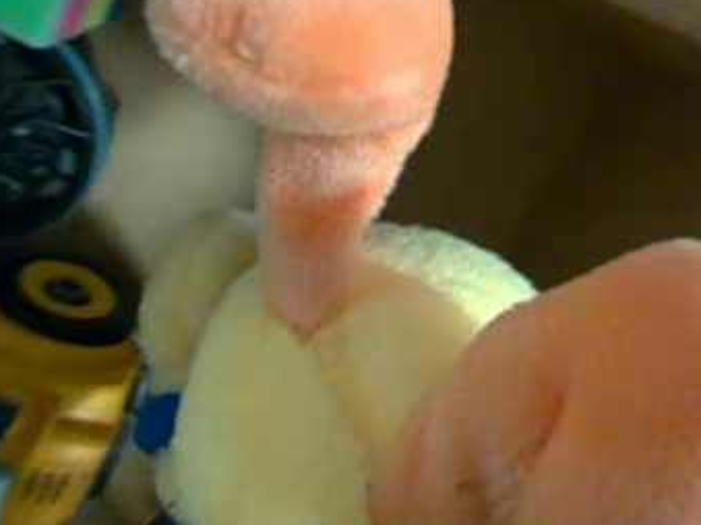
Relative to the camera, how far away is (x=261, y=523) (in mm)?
77

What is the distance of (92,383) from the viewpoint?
154 mm

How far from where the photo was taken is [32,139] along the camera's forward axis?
148 mm

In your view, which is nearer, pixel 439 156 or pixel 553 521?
pixel 553 521

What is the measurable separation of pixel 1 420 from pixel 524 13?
15.0 cm

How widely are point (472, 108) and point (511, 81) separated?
0.013 m

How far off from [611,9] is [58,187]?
0.416 feet

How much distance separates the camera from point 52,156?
5.91 inches

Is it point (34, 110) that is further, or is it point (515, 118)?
point (515, 118)

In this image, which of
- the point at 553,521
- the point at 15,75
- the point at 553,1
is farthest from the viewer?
the point at 553,1

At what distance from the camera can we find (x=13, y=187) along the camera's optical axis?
0.153 metres

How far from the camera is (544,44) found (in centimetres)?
17.0

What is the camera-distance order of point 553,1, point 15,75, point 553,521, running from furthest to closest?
1. point 553,1
2. point 15,75
3. point 553,521

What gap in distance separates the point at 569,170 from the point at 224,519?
0.143 m

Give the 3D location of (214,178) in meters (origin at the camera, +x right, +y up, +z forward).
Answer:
(-0.035, 0.022, 0.178)

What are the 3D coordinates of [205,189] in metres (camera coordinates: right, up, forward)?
(-0.038, 0.019, 0.179)

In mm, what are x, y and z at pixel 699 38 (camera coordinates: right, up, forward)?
(62, 40, 113)

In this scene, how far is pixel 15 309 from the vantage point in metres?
0.156

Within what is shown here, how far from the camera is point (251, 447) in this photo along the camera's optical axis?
0.083m

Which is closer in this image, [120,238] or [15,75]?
[15,75]

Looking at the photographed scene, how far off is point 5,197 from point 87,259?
0.106 ft

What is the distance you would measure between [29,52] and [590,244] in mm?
132

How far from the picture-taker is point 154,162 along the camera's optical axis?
17.5cm
